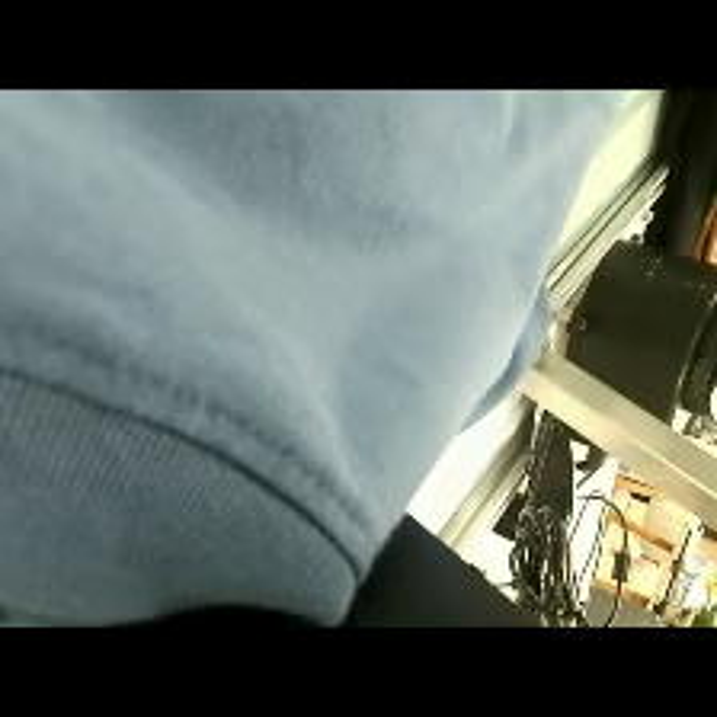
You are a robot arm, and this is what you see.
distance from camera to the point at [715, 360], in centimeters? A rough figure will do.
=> 43 centimeters
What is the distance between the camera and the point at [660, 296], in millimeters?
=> 454 millimeters
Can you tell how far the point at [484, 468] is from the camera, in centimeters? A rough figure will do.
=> 49 centimeters
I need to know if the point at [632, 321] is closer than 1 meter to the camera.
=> yes
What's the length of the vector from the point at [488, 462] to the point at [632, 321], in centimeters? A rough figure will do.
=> 12 centimeters
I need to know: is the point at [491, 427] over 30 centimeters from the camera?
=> yes
